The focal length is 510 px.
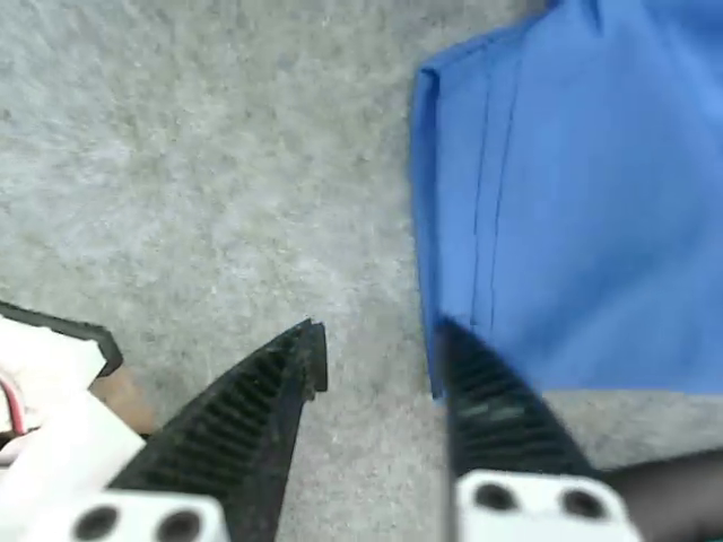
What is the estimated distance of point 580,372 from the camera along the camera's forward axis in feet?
0.591

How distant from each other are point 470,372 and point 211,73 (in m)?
0.101

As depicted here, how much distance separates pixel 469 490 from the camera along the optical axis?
76 millimetres

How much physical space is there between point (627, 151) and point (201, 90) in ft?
0.396

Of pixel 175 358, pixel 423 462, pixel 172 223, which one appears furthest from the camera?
pixel 423 462

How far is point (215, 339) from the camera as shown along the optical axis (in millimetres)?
175

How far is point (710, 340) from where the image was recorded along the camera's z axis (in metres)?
0.175

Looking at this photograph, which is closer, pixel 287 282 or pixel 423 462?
pixel 287 282

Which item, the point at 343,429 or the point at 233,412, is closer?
the point at 233,412

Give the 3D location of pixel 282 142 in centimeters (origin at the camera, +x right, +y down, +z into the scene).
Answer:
(-2.1, -3.5, 14.5)

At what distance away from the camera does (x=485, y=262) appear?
0.534 ft

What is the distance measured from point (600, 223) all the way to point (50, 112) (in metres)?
0.162

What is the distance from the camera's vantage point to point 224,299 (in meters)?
0.168

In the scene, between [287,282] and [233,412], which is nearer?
[233,412]

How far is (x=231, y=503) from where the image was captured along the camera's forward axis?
79 millimetres

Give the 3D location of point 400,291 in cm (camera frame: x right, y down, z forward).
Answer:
(1.5, 0.9, 16.7)

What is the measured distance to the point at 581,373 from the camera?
0.592 feet

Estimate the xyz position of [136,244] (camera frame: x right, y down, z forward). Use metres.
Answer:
(-0.068, -0.006, 0.159)

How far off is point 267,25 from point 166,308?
0.093 metres

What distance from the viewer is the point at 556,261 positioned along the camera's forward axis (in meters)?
0.163

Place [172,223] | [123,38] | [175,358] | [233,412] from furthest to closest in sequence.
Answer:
[175,358] → [172,223] → [123,38] → [233,412]

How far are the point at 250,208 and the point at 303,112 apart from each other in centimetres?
3.3
